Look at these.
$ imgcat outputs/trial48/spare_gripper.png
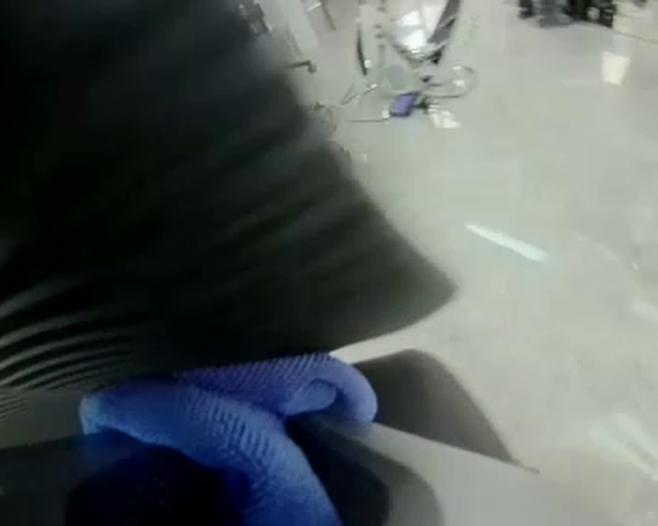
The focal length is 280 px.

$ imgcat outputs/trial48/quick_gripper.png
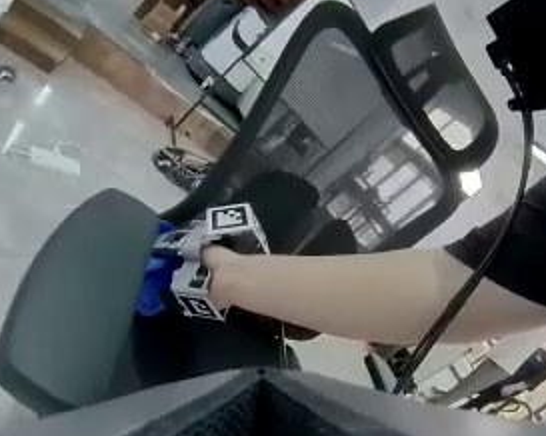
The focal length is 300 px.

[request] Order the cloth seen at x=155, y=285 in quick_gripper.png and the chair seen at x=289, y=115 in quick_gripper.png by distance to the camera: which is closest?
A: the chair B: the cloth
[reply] B
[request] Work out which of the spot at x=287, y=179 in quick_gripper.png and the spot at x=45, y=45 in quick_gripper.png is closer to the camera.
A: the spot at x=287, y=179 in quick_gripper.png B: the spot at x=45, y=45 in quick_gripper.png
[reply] A
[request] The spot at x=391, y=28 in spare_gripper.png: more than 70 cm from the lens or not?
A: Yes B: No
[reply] A
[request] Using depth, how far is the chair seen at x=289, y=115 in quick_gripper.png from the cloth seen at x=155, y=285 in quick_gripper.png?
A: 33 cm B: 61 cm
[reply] A
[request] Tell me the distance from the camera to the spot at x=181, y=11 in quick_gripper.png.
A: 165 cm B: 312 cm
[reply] B
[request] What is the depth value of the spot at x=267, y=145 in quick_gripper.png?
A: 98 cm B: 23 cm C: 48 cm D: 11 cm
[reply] C
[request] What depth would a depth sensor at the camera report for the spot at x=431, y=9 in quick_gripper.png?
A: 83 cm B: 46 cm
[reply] B
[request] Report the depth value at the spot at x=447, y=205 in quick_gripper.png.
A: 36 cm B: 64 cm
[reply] B
